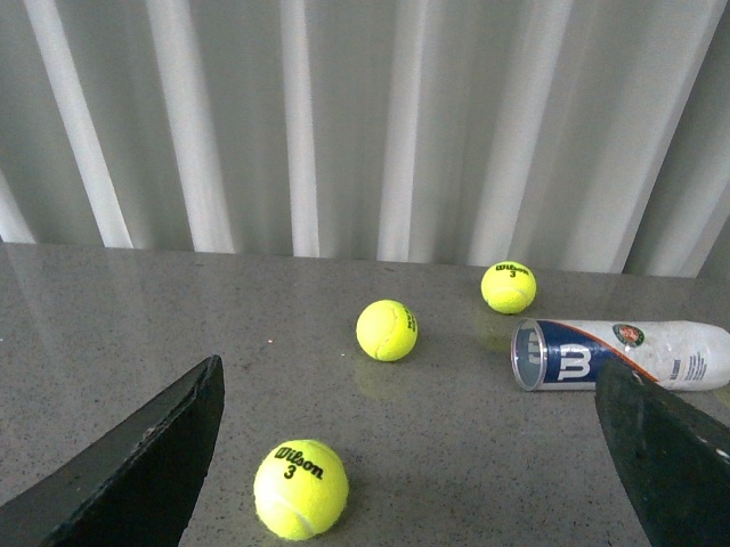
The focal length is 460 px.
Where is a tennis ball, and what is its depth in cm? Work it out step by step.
Position in the image: (300, 484)
Edges: (254, 495), (347, 483)
Apparent size = √((347 - 254)² + (495 - 483)²) = 94 px
True size ≈ 6.5 cm
Depth = focal length × true size / apparent size = 460 × 6.5 / 94 = 31.8 cm
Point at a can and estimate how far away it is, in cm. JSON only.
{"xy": [682, 356], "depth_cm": 46.0}
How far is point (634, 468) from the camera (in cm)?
8.7
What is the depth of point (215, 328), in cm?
53.9
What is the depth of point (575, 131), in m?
0.616
